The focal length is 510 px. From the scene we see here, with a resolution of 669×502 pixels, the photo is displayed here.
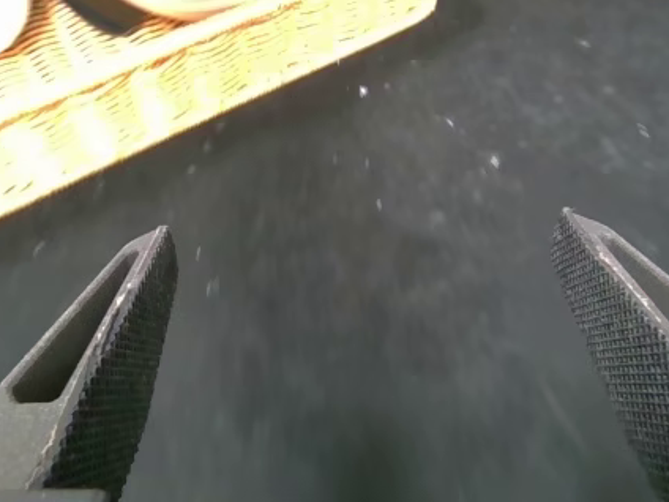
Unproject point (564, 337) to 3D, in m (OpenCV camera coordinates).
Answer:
(0.118, 0.044, 0.264)

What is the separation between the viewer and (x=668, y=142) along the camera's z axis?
31.7 cm

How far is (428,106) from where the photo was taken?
316mm

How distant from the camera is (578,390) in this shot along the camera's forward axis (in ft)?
0.832

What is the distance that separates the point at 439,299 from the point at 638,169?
0.152 m

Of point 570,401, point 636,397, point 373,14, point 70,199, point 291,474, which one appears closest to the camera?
point 636,397

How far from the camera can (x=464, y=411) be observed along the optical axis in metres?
0.246

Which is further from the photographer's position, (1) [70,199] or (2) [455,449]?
(1) [70,199]

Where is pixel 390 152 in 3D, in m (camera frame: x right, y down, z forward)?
(0.033, -0.058, 0.302)

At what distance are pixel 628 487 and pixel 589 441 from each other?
0.082ft

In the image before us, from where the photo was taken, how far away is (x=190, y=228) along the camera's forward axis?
27.6 cm

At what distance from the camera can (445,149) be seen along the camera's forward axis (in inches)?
12.01

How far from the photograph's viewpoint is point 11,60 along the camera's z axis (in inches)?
11.77

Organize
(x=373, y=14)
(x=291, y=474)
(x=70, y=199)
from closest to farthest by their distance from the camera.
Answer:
1. (x=291, y=474)
2. (x=70, y=199)
3. (x=373, y=14)

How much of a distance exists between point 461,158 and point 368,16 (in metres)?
0.103

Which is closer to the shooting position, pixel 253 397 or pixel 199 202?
pixel 253 397

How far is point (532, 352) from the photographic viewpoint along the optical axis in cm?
26.0

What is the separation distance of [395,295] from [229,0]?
170mm

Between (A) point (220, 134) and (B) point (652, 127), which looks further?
(B) point (652, 127)

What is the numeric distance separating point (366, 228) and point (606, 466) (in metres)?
0.164

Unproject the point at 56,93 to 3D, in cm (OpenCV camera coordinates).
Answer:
(-12.6, -7.1, 22.6)

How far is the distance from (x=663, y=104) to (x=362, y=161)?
201mm

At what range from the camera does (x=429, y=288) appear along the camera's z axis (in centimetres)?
27.1
